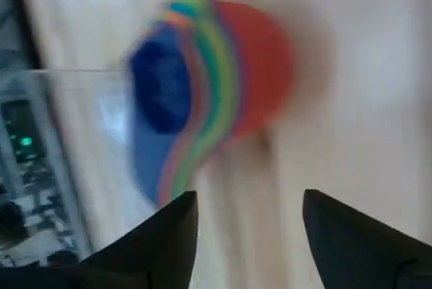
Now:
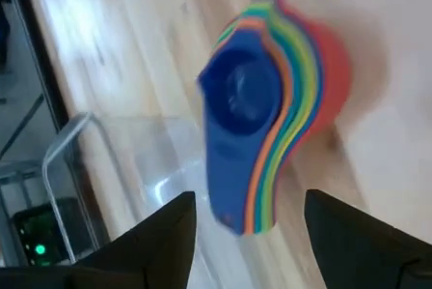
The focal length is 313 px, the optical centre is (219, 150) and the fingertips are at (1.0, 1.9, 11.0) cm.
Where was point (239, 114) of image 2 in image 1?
[160, 107]
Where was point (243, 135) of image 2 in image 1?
[158, 132]
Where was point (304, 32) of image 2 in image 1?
[229, 35]
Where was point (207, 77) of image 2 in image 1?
[134, 62]
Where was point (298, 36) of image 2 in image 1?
[222, 42]
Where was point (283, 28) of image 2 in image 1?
[205, 30]
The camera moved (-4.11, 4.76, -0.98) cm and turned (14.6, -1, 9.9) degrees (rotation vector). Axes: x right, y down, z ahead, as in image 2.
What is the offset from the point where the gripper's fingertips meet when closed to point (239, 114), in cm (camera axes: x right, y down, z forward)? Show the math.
Match in image 1: (160, 107)
Lens distortion: small
With the camera's turn undone = (160, 107) rotated by (-14.6, 1, -9.9) degrees = (166, 197)
Shift in y = 197 - 114 = 83 px
Pixels from centre = 197 - 150 = 47 px
Depth = (focal length * move down - pixels from centre * move ahead) / shift = (313 * 4.76 - 47 * (-0.98)) / 83 = (1489.88 - (-46.06)) / 83 = 1535.94 / 83 = 18.5 cm
Right of the camera = (x - centre x) * depth / focal length = (239 - 219) * 18.5 / 313 = 1.2 cm
Down from the camera = (y - centre y) * depth / focal length = (114 - 150) * 18.5 / 313 = -2.1 cm
Offset = (right, down, depth) - fingertips = (1.2, -2.1, 18.5) - (1.0, 1.9, 11.0) = (0.2, -4.0, 7.5) cm
Between the fingers? no
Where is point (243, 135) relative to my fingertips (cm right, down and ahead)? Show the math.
Match in image 1: (158, 132)
Lens distortion: small
With the camera's turn undone = (158, 132) rotated by (-14.6, 1, -9.9) degrees = (167, 223)
Shift in y = 223 - 135 = 88 px
Pixels from centre = 223 - 150 = 73 px
Depth = (focal length * move down - pixels from centre * move ahead) / shift = (313 * 4.76 - 73 * (-0.98)) / 88 = (1489.88 - (-71.54)) / 88 = 1561.42 / 88 = 17.7 cm
Right of the camera = (x - centre x) * depth / focal length = (243 - 219) * 17.7 / 313 = 1.4 cm
Down from the camera = (y - centre y) * depth / focal length = (135 - 150) * 17.7 / 313 = -0.8 cm
Offset = (right, down, depth) - fingertips = (1.4, -0.8, 17.7) - (1.0, 1.9, 11.0) = (0.4, -2.7, 6.7) cm
Between the fingers? no
